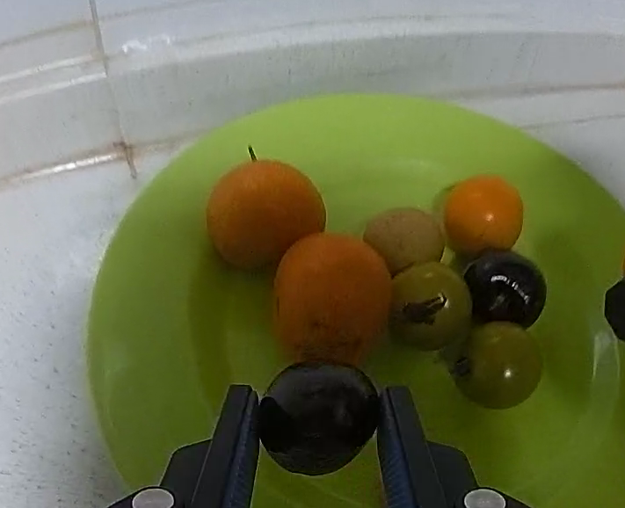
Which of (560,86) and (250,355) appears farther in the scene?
(560,86)

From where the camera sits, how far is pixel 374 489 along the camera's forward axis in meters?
0.148

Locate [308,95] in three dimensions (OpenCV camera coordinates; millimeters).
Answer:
(-2, -75, 247)

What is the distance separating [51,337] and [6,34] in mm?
125

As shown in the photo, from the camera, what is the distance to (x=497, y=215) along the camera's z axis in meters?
0.187

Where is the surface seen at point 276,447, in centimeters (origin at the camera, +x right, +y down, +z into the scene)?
(-0.8, 4.2, 11.1)

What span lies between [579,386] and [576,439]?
21 mm

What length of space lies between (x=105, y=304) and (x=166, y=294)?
21 millimetres

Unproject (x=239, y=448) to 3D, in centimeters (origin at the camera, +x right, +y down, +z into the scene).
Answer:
(-1.3, 3.5, 9.2)

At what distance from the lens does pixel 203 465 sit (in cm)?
8.6

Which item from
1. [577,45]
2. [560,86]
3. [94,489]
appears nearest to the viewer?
[94,489]

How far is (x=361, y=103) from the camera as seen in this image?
0.774ft

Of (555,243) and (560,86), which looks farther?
(560,86)

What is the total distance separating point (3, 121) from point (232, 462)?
189 mm

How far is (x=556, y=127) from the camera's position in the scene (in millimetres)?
274

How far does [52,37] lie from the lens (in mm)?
194

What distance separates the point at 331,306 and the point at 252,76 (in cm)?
12.9

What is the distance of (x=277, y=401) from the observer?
0.112 metres

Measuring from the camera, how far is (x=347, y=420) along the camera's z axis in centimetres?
10.9

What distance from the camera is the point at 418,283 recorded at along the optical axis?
16.6cm

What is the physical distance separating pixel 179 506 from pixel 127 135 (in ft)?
0.632

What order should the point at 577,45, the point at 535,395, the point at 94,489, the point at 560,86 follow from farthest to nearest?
the point at 560,86, the point at 577,45, the point at 535,395, the point at 94,489

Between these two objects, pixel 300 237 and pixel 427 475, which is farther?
pixel 300 237
